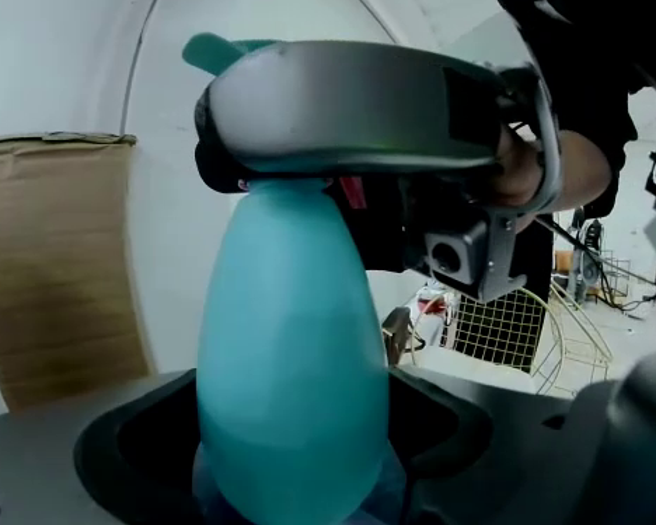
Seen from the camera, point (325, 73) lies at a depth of 4.0cm.
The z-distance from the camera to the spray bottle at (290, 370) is 5.0cm.
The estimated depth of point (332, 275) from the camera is 6.1cm.
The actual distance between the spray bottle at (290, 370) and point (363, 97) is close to 6.9cm.
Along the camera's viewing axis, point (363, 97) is 4.3cm out.
